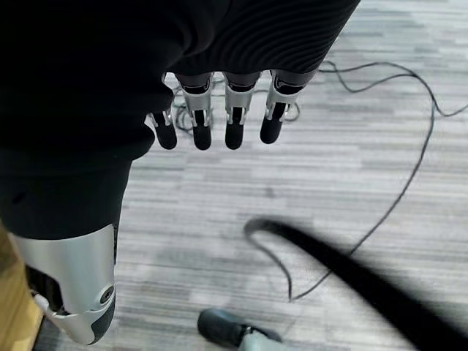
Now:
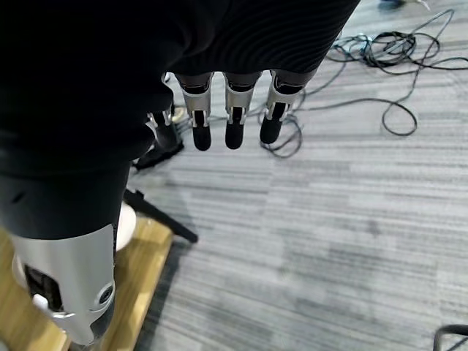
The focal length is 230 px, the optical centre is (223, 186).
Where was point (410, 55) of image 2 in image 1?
hidden
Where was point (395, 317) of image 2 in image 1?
[286, 259]
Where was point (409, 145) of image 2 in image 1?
[294, 128]
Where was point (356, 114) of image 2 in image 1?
[257, 102]
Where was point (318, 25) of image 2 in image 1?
on the gripper
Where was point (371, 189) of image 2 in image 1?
[268, 162]
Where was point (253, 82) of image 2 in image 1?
on the gripper
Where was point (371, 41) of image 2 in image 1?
hidden
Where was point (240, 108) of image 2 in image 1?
on the gripper
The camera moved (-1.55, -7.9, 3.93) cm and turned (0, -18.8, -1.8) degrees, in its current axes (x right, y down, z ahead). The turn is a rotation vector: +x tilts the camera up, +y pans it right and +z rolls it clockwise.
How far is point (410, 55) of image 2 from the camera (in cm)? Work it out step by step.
Match in image 1: hidden, so can't triangulate
Depth ≈ 80.8 cm
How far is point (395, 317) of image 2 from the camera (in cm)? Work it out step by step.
Match in image 1: (286, 259)
Lens distortion: small
With the camera's turn undone = (286, 259) rotated by (0, 18.8, 1.8) degrees = (376, 274)
Disparity in y = 274 - 317 = -43 px
Pixels from centre = 274 - 186 = 88 px
Depth = (focal length * move down - pixels from centre * move ahead) / disparity = (230 * (-7.9) - 88 * 3.93) / (-43) = (-1817 - 345.84) / (-43) = -2162.84 / (-43) = 50.3 cm
